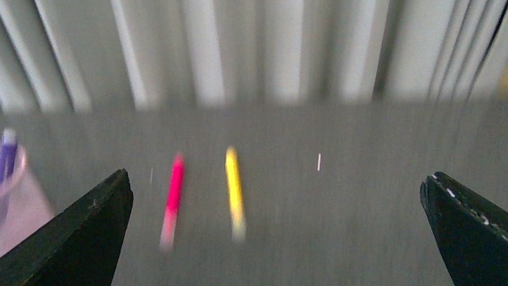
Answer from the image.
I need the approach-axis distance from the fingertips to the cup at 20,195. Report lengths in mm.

around 207 mm

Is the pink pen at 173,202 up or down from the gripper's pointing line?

down

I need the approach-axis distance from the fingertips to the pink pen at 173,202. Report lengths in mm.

around 255 mm

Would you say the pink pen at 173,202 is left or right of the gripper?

left

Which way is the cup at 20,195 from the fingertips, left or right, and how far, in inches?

left: 9.9 in

